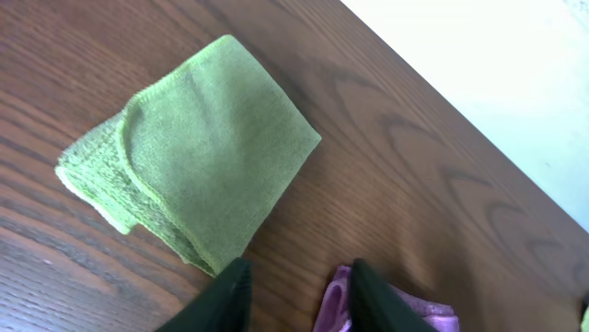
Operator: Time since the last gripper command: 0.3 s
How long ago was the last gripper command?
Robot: 0.3 s
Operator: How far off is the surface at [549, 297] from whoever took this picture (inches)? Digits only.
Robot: 17.1
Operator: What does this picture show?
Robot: A folded green cloth lies on a dark wood-grain surface, with part of a purple cloth near the dark gripper tips at the bottom and a white area at the upper right.
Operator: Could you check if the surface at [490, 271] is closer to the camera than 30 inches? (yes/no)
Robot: yes
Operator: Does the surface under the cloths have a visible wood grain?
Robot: Yes, dark wood-grain lines run across it.
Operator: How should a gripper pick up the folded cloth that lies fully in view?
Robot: Pinch it gently through all its layers and lift slowly so it stays folded.
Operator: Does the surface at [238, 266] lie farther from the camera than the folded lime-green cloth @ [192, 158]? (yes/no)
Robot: no
